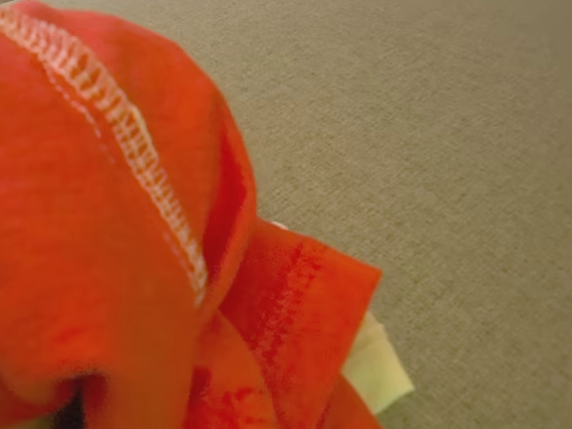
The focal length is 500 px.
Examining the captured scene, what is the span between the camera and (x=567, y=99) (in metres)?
0.323

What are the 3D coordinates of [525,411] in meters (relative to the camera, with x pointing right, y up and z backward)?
(0.070, -0.060, -0.173)

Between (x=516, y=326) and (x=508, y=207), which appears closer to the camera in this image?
(x=516, y=326)

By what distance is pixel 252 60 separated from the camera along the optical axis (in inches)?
11.68

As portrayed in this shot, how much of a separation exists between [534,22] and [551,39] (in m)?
0.024

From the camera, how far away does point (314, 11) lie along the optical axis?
0.356m

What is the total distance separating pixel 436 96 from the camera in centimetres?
30.2

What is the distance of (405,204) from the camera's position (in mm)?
232

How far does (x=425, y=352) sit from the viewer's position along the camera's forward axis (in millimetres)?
180

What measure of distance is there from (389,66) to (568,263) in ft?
0.478

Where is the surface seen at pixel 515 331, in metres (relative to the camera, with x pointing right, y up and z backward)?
(0.075, -0.041, -0.196)

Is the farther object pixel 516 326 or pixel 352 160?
pixel 352 160

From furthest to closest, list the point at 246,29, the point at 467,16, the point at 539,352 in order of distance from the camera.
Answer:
the point at 467,16, the point at 246,29, the point at 539,352

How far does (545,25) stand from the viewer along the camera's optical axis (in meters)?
0.398

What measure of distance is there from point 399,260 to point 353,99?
110mm

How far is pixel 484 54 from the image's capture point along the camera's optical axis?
1.143 feet

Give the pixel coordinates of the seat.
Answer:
(556, 176)

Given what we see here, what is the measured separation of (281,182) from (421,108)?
0.337 feet
